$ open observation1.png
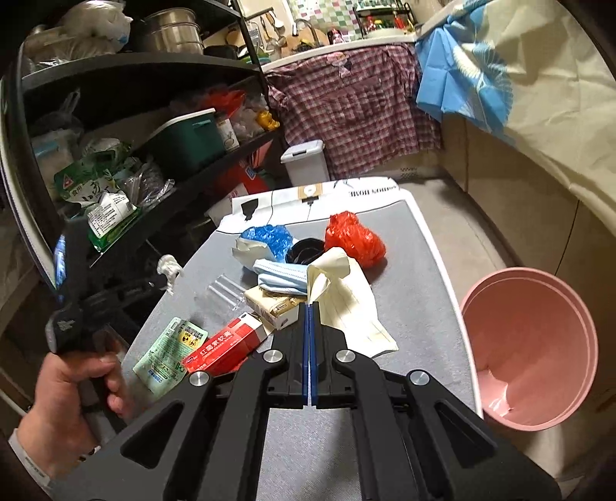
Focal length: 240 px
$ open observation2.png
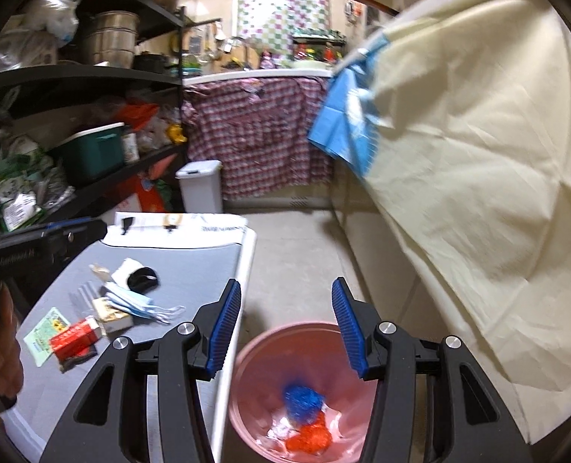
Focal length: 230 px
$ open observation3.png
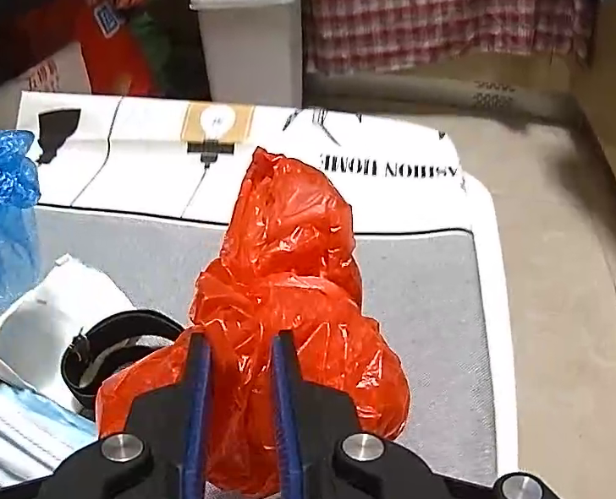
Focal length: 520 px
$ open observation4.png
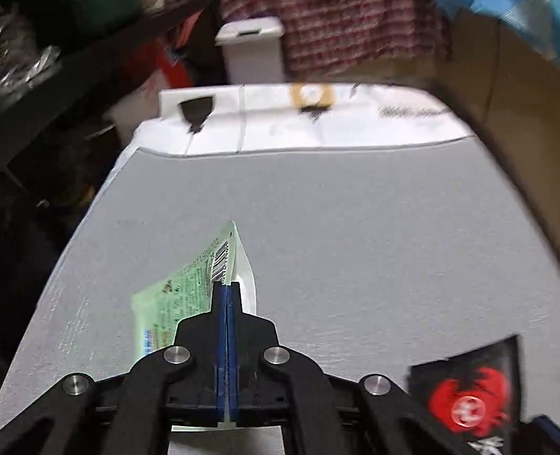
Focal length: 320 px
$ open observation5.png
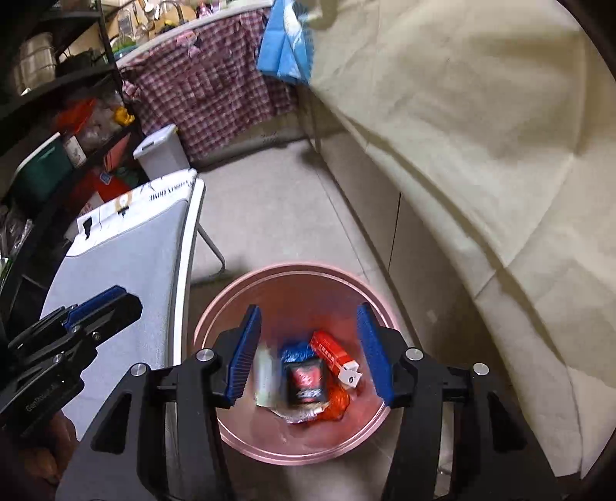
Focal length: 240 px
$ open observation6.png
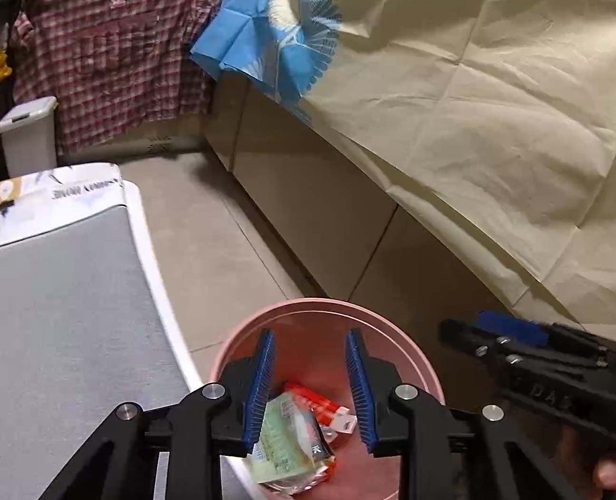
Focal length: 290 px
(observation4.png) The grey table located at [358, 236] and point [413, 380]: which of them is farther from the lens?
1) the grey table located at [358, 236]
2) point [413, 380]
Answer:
1
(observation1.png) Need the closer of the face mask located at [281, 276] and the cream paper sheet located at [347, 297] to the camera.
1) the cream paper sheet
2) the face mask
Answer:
1
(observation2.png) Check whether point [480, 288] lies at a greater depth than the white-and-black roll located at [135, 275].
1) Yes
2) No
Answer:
2
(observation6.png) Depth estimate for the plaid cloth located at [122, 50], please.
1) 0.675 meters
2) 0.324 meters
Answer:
1
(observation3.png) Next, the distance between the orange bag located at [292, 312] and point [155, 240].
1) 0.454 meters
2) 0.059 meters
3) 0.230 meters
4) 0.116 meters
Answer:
3
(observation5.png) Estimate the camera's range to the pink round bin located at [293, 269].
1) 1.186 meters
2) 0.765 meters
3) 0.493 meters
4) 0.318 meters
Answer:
4
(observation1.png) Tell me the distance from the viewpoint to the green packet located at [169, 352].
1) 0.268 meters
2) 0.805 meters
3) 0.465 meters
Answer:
1
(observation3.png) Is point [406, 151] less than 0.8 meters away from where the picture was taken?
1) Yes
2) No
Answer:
1
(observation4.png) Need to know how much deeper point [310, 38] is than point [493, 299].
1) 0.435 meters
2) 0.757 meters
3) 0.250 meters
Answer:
2
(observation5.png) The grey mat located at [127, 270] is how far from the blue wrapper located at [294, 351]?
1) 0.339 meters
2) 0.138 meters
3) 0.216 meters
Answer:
1
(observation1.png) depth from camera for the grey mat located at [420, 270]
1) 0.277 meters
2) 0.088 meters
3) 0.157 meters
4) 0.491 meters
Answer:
1
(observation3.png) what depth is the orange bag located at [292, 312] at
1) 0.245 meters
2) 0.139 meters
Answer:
2
